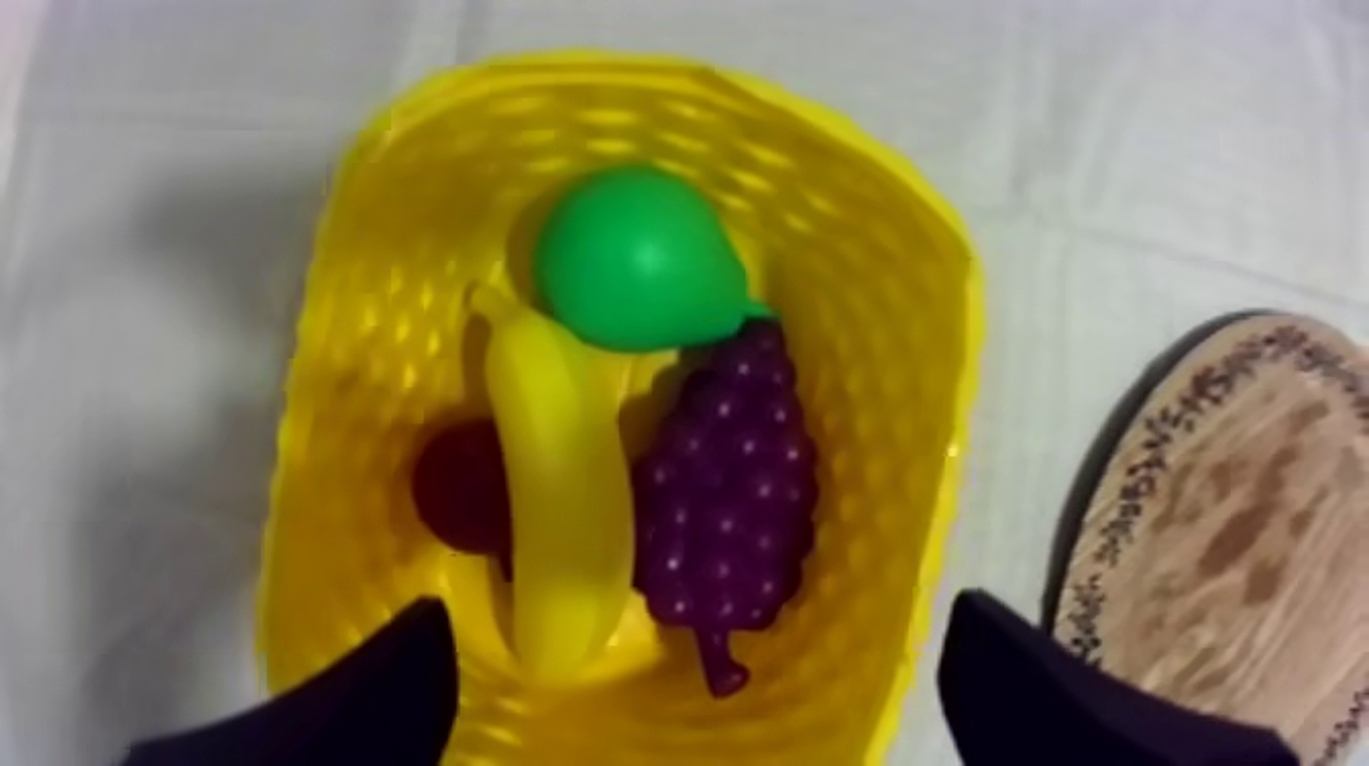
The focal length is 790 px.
Between the purple grapes at (730, 500) and the banana at (557, 491), how far is it, in centimeters?

roughly 6.2cm

How much distance lies between the small red fruit at (461, 491) and the pear at (638, 255), point to point, in centimeters?

That's roughly 10.4cm.

What width must the gripper clear to close on the pear at (638, 255), in centimeters?

The pear at (638, 255): about 6.9cm.

